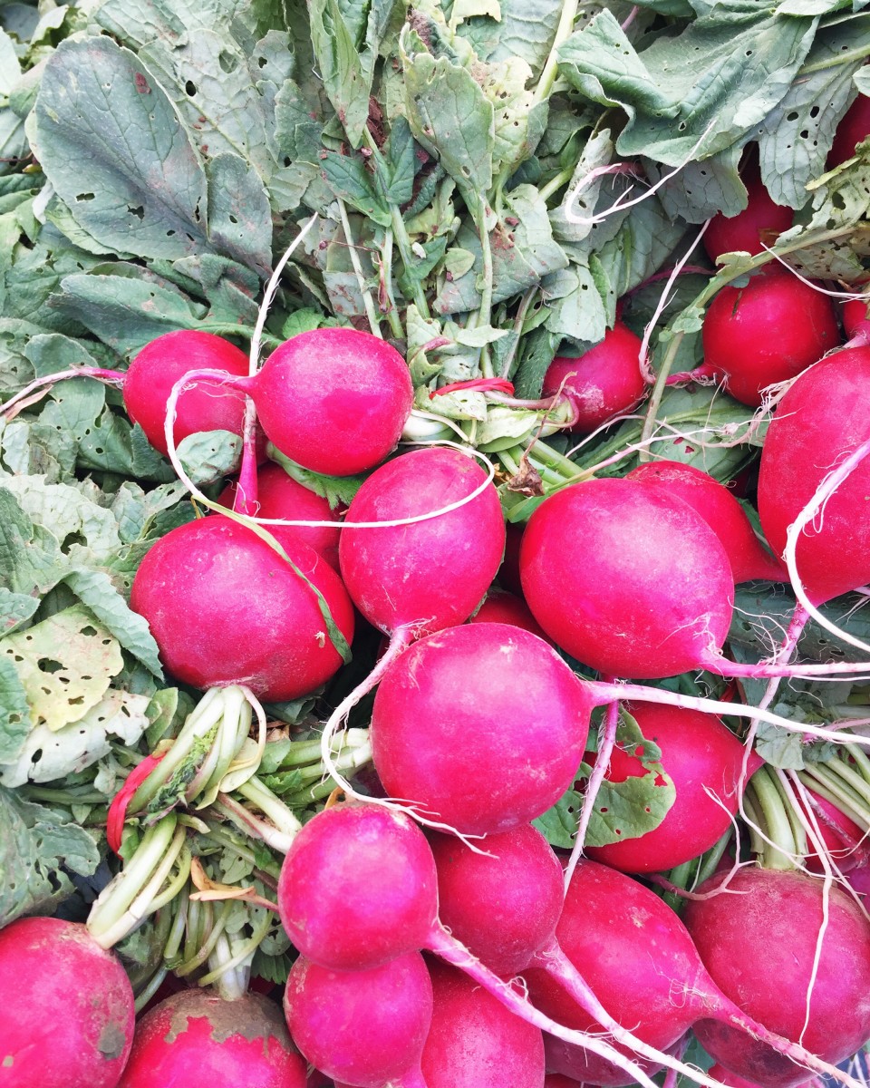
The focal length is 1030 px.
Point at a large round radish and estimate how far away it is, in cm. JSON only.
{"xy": [479, 728], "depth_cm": 17.5}
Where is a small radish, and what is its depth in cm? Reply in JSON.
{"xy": [239, 609], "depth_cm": 19.3}
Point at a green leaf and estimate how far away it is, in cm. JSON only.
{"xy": [119, 152], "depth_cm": 23.0}
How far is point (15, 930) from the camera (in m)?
0.173
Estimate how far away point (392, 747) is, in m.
0.180
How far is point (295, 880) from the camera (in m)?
0.169
